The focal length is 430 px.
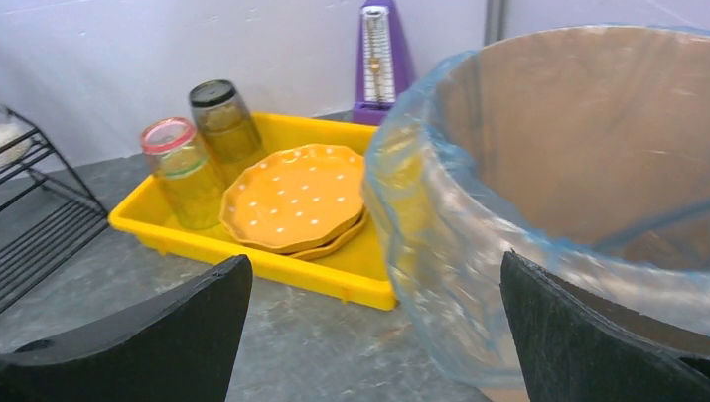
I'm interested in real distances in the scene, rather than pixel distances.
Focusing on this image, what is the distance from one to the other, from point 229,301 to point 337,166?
46.0 centimetres

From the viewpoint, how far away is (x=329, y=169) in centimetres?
58.5

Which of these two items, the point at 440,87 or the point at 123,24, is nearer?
the point at 440,87

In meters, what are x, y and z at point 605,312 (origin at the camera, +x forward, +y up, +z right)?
(0.088, -0.024, 0.054)

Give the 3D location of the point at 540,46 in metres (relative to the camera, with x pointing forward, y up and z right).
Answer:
(0.325, 0.119, 0.143)

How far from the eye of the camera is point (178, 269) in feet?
1.75

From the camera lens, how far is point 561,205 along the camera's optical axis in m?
0.40

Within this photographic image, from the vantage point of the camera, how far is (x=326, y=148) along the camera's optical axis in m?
0.60

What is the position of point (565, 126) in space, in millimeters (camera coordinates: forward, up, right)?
(363, 65, 183)

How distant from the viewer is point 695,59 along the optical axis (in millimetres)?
289

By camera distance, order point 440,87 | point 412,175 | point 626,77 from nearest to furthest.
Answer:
point 412,175 → point 440,87 → point 626,77

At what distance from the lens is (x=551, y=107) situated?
0.35 metres

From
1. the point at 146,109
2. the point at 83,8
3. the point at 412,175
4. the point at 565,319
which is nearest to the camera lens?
the point at 565,319

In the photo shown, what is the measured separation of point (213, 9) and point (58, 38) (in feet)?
0.70

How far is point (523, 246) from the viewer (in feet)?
0.59

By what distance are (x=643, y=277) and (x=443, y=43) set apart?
0.60 m

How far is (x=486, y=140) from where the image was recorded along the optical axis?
0.36m

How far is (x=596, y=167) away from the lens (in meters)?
0.37

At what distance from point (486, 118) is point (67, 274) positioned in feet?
1.77

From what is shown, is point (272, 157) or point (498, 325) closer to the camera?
point (498, 325)

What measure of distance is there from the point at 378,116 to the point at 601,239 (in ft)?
1.08

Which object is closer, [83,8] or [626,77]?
[626,77]

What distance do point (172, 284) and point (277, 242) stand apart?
0.14m
